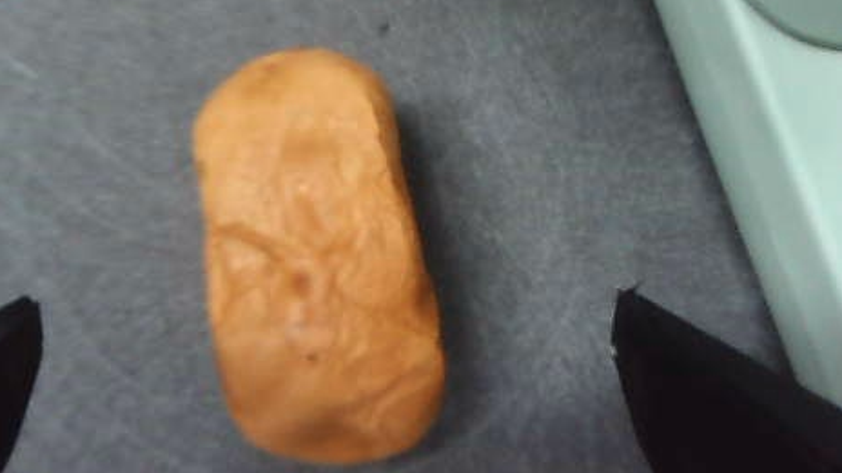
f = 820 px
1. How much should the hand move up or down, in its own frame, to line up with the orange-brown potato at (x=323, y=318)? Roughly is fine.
down: 3 cm
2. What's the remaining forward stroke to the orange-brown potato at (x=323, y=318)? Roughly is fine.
approximately 4 cm
